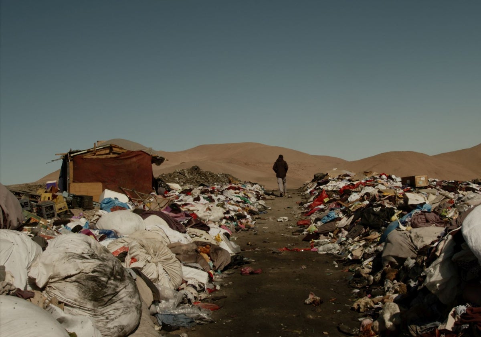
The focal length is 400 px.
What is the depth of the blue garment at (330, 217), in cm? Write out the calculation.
Edges: (321, 222), (336, 212)
Actual size ≈ 42.1 cm
Size in the image = √((336 - 321)² + (222 - 212)²) = 18 px
Distance = focal length · actual size / size in the image = 400 · 42.1 / 18 = 935.6 cm
